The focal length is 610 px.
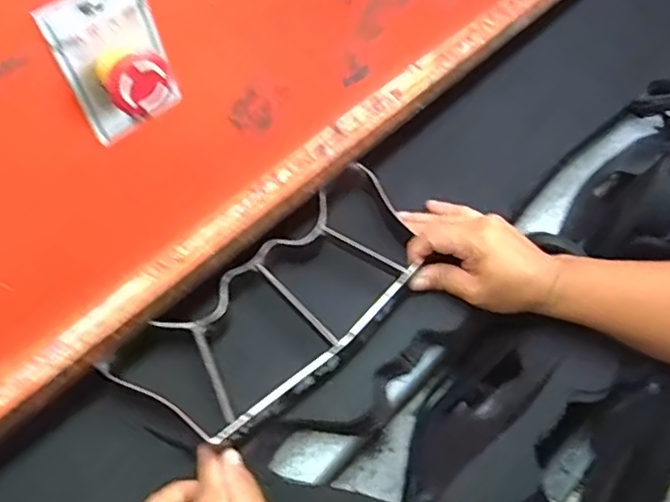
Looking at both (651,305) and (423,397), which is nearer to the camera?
(651,305)

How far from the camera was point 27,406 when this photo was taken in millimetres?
440

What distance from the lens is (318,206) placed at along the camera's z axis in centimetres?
55.4

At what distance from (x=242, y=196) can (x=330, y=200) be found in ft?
0.329

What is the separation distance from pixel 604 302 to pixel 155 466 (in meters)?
0.364

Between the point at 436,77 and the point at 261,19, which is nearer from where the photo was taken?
the point at 261,19

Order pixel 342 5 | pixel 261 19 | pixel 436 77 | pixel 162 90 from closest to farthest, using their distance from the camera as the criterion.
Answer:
pixel 162 90, pixel 261 19, pixel 342 5, pixel 436 77

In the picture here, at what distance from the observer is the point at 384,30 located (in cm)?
52.8

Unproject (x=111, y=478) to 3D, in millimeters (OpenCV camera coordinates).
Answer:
(-164, 167, 450)

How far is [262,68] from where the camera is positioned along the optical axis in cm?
44.8

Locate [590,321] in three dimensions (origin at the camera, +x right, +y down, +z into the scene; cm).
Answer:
(20.1, 5.6, 47.2)

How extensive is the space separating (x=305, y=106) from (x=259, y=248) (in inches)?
4.94

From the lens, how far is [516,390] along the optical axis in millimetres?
479

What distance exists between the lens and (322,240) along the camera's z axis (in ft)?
1.782

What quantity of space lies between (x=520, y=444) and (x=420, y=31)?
0.401 meters

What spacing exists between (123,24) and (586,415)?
45.0 cm

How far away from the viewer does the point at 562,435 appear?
493 mm

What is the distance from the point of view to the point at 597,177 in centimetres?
62.8

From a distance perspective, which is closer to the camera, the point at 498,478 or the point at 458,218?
the point at 498,478

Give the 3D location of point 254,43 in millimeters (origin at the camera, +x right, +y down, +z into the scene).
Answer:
(-56, -147, 430)

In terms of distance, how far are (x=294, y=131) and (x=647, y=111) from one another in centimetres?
41.4

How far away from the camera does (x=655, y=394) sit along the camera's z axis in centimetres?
49.6

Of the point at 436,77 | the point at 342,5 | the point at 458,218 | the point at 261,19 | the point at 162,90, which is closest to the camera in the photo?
the point at 162,90
